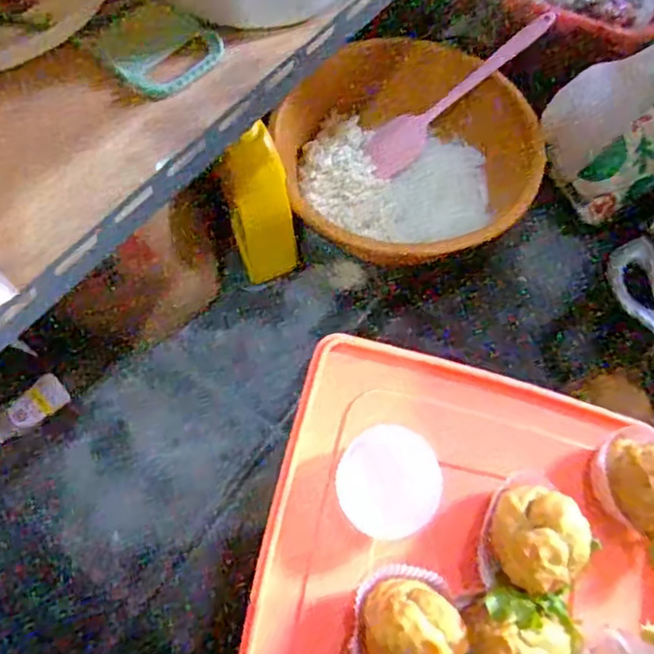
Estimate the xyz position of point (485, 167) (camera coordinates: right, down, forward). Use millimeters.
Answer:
(184, -185, 763)

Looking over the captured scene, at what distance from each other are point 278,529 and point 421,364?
0.152m

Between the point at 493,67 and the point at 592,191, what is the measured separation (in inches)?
6.94

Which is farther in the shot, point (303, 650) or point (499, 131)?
point (499, 131)

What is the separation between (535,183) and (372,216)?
191mm

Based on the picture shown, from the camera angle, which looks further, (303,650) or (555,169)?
(555,169)

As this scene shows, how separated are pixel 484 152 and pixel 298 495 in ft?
1.583

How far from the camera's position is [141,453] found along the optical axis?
651mm

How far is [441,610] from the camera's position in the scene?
16.39 inches

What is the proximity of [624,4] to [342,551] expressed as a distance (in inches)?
24.81

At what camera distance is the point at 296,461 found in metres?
0.452

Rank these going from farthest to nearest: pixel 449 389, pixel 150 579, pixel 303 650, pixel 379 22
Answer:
1. pixel 379 22
2. pixel 150 579
3. pixel 449 389
4. pixel 303 650

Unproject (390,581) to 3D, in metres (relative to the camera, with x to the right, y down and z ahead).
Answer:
(0.041, 0.164, 0.441)

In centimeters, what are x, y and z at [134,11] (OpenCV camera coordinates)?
(-15.5, -25.4, 52.3)

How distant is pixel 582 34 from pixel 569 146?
0.405ft

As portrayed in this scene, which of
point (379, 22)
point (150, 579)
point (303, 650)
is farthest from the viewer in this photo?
point (379, 22)

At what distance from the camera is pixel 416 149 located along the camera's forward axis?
771mm

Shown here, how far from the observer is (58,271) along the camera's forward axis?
418mm

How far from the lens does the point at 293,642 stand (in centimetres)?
43.2

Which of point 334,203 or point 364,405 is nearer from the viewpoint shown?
point 364,405

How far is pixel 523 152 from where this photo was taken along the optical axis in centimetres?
74.2

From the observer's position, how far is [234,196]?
2.052 feet

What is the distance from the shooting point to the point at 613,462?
48.7 cm
